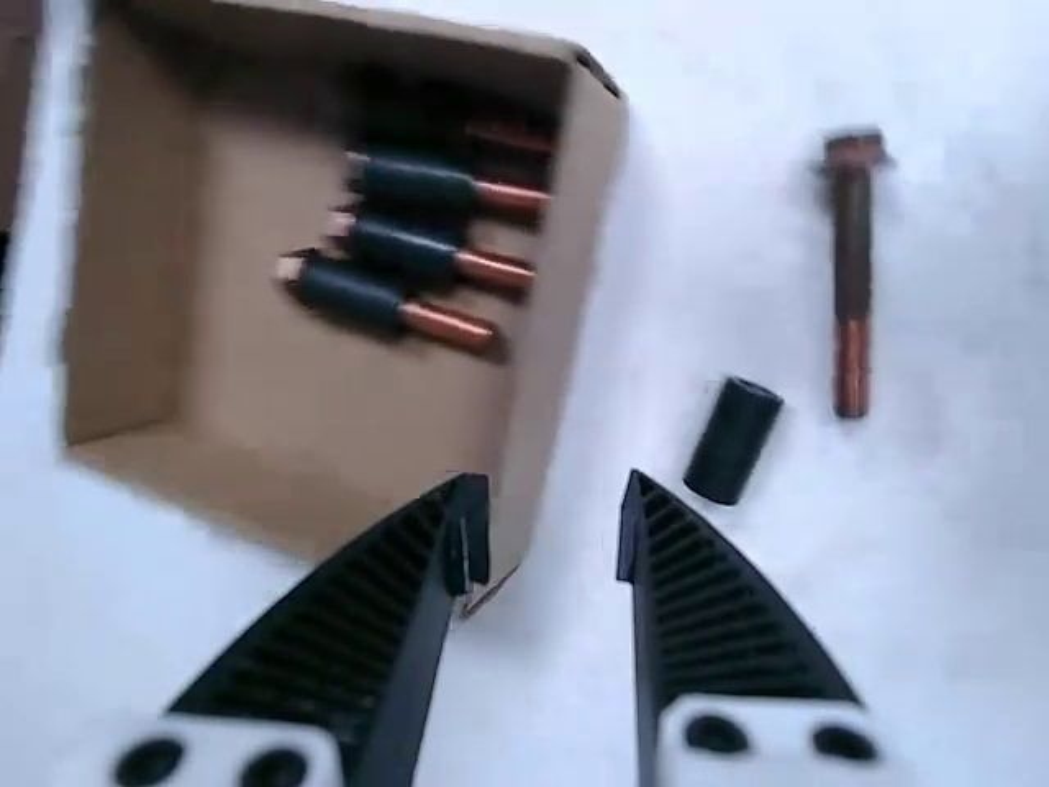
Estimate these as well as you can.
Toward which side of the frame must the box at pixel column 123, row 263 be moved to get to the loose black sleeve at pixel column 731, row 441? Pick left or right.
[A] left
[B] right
B
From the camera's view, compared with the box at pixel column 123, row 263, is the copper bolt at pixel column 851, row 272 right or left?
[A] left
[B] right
B
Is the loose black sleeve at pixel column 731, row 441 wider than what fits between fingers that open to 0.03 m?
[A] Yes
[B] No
B
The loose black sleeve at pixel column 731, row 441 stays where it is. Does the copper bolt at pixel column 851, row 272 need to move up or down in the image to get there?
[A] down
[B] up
A
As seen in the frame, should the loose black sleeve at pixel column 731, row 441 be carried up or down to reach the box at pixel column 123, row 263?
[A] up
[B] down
A
